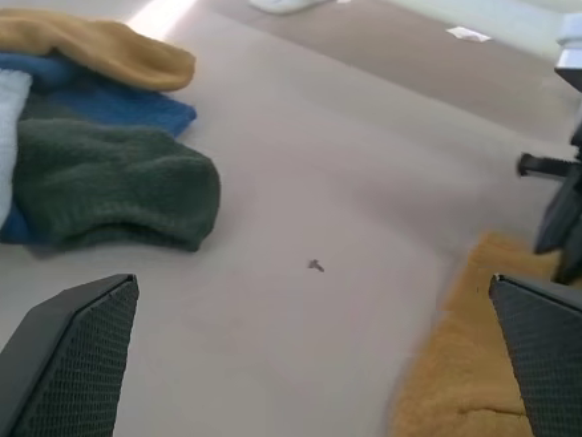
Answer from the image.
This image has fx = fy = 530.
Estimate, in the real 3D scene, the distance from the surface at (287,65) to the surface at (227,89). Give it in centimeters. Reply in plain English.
Somewhere around 8.8 cm.
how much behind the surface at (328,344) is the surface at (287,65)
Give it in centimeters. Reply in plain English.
Estimated 24.8 cm.
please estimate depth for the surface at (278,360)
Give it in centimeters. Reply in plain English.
Around 19.6 cm.
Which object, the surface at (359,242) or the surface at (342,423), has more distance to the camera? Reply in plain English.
The farther one is the surface at (359,242).
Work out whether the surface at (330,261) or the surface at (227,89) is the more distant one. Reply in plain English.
The surface at (227,89) is the more distant one.
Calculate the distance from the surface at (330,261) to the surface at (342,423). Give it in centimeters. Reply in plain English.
The distance is about 8.9 cm.
